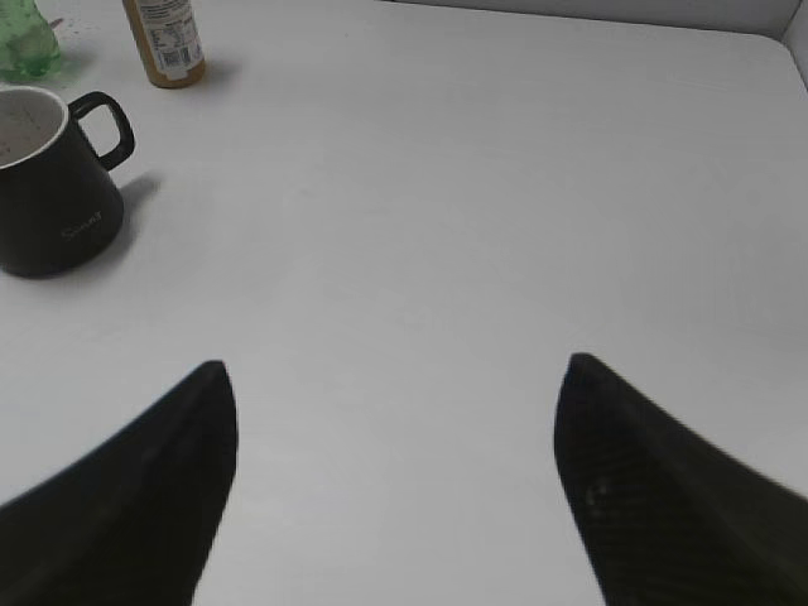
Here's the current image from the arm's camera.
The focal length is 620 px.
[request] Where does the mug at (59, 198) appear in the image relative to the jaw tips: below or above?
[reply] above
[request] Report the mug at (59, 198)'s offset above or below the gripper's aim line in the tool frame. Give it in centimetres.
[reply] 3.6 down
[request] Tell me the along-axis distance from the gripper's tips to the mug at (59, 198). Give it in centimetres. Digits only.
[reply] 26.3
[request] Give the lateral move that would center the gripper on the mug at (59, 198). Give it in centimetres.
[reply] 19.7 left
